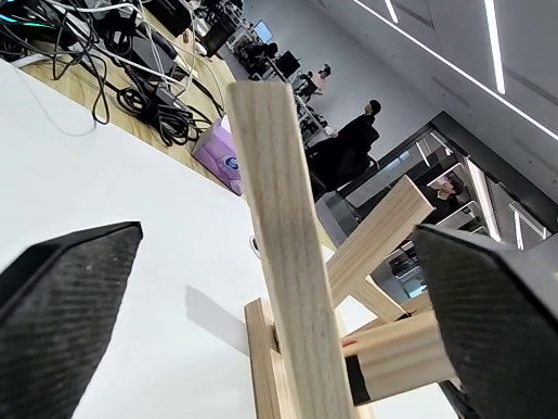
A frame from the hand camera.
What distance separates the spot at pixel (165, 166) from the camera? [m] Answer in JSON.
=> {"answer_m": 0.497}
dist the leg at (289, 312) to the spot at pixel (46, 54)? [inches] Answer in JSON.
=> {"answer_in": 19.6}
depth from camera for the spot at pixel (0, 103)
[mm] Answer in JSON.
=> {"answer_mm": 318}
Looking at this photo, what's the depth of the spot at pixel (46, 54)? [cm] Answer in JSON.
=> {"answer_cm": 42.2}
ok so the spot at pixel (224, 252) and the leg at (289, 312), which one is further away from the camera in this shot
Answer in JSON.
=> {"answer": "spot at pixel (224, 252)"}
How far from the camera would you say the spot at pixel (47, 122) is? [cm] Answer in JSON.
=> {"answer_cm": 35.4}
